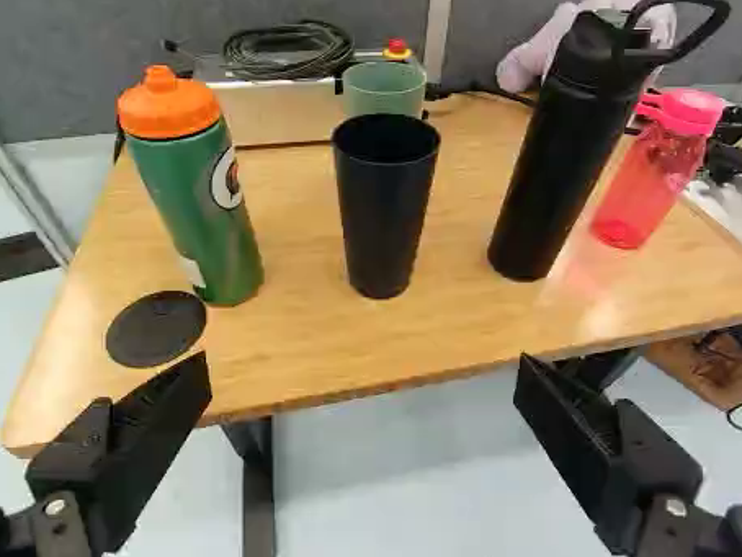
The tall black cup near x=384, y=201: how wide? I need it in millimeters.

Looks like 75 millimeters.

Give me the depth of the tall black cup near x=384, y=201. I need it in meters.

Roughly 0.317 meters from the viewpoint.

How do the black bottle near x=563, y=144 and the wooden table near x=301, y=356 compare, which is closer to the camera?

The black bottle is closer.

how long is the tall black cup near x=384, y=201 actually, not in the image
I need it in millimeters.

around 180 millimeters

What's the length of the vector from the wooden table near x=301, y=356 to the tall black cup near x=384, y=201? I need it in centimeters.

Looks like 16.6 centimeters.

